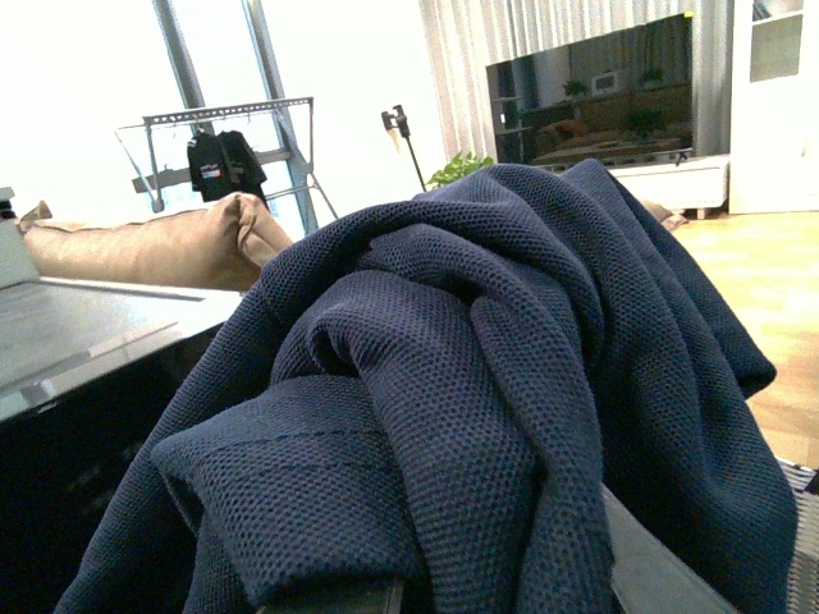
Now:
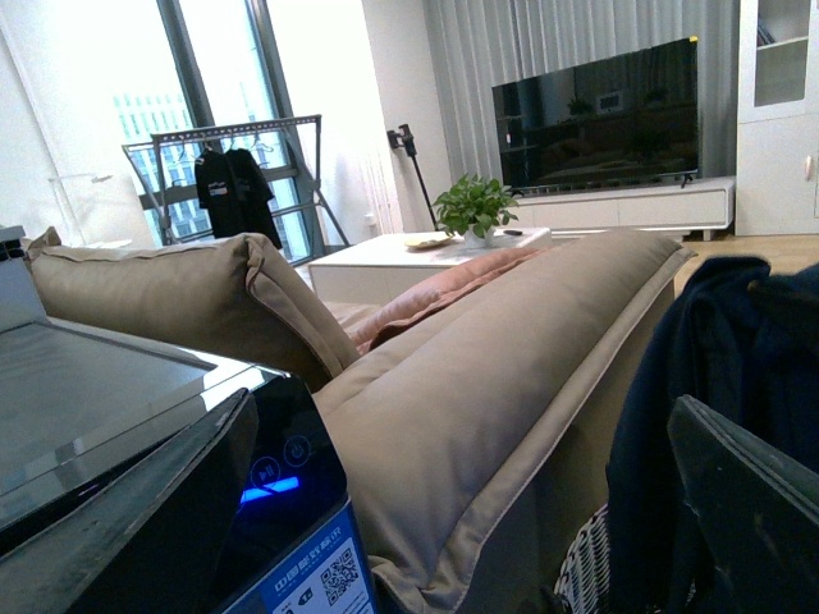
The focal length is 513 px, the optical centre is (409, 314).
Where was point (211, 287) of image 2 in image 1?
[204, 247]
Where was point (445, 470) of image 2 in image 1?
hidden
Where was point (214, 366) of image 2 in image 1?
[202, 298]
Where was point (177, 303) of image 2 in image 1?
[170, 265]
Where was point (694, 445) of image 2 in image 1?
on the gripper
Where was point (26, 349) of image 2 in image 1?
[20, 301]
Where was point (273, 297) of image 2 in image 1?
[265, 257]
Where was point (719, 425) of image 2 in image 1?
on the gripper
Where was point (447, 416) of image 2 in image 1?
hidden
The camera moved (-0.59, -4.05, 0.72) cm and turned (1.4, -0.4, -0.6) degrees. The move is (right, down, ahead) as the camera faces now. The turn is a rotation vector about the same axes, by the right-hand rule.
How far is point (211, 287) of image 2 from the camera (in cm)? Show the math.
In image 1: (204, 247)
Lens distortion: small
Corrected for the turn = (204, 247) rotated by (-1.4, 0.4, 0.6) degrees = (209, 258)
Disparity in y = 258 - 287 = -29 px
Pixels from centre = 258 - 314 = -56 px
Depth = (focal length * move down - pixels from centre * move ahead) / disparity = (513 * (-4.05) - (-56) * 0.72) / (-29) = (-2077.65 - (-40.32)) / (-29) = -2037.33 / (-29) = 70.3 cm
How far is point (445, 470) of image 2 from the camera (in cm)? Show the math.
In image 1: hidden, so can't triangulate
Depth ~ 46.3 cm
